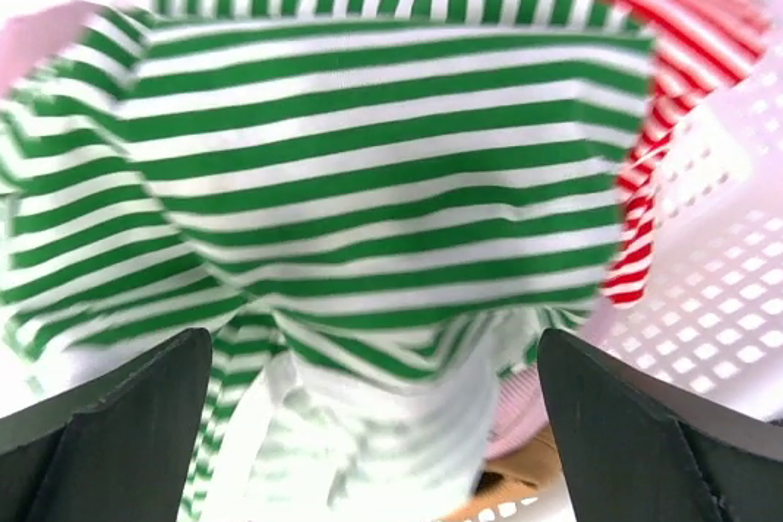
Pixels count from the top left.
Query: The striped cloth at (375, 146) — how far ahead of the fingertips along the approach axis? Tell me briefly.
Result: Still 3.2cm.
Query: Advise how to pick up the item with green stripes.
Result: Pinch a fold and lift gently
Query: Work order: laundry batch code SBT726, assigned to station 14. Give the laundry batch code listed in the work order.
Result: SBT726
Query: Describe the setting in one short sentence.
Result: Striped fabric items are bunched up in and around a pale pink plastic basket with holes in it.
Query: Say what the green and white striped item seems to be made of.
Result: Soft fabric
